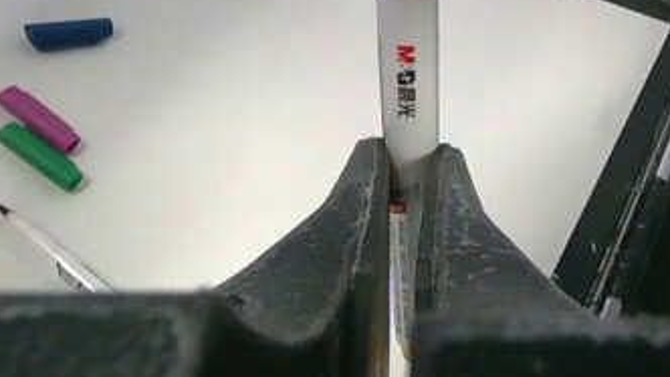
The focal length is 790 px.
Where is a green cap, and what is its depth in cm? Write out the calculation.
Location: (37, 152)
Opposite edges: (2, 127), (80, 184)
Apparent span = sqrt((80 - 2)**2 + (184 - 127)**2) = 97 px
Physical span ~ 4.5 cm
Depth = focal length * physical span / apparent span = 790 * 4.5 / 97 = 36.6 cm
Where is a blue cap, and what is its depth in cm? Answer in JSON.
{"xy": [69, 35], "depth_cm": 40.6}
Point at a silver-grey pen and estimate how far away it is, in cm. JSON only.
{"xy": [73, 269], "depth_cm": 34.1}
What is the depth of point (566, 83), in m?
0.571
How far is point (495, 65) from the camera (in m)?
0.548
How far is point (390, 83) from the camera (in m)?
0.129
